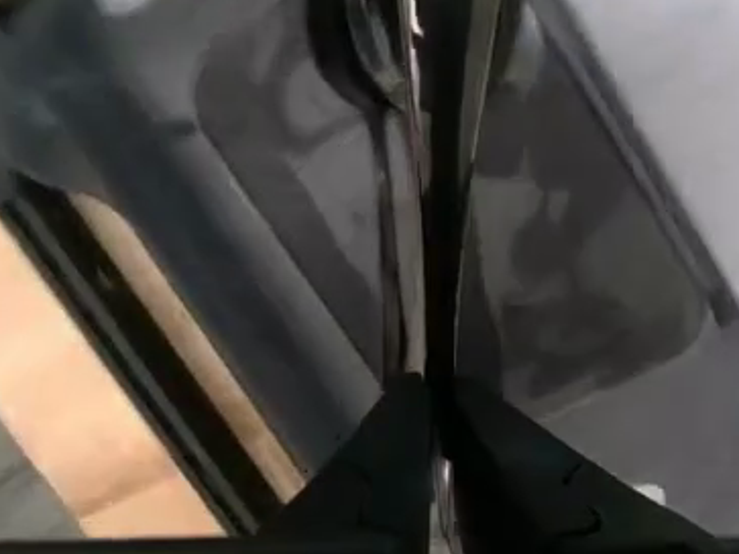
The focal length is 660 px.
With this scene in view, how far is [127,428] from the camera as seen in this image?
0.312 m

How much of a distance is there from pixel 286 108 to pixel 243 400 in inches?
4.90

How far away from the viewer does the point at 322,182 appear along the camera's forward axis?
24.3cm

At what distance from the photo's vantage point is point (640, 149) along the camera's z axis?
209 millimetres

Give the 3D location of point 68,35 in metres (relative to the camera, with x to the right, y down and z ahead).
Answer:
(-0.111, -0.089, 0.245)

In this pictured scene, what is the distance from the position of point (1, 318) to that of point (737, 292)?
31.6cm

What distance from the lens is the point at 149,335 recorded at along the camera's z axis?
28.0 centimetres

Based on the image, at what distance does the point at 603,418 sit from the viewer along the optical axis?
24.1cm

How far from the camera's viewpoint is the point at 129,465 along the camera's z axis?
32.0 cm

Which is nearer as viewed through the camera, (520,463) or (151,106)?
(520,463)

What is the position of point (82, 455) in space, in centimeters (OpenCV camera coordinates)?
(-14.4, 9.0, 33.0)

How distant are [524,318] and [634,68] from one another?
0.090 m

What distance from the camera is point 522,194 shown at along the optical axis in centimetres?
22.2

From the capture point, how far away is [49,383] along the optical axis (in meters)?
0.320

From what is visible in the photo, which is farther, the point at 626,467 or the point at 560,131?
the point at 626,467

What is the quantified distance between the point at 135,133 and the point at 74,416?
0.498 ft

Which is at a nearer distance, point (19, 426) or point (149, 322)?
point (149, 322)
